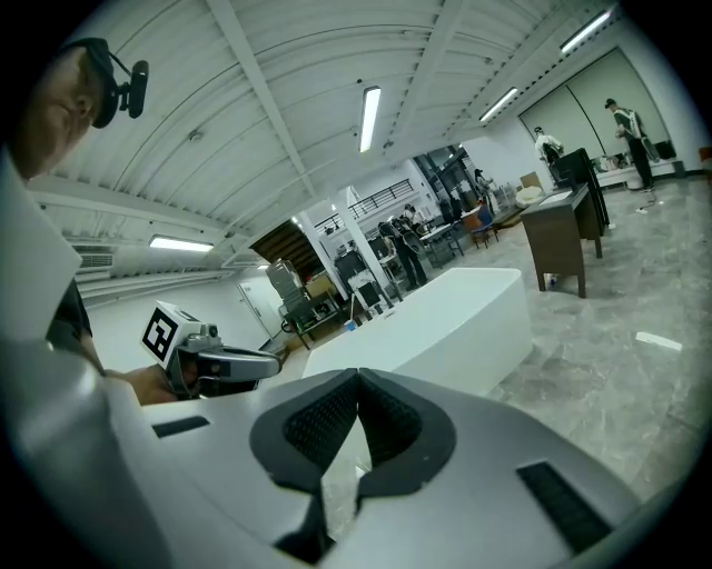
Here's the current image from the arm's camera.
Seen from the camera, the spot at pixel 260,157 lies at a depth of 1.69 m.
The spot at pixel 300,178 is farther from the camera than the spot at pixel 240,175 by 0.59 m.
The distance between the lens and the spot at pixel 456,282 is 1.12 m.
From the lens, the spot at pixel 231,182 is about 1.80 m away.
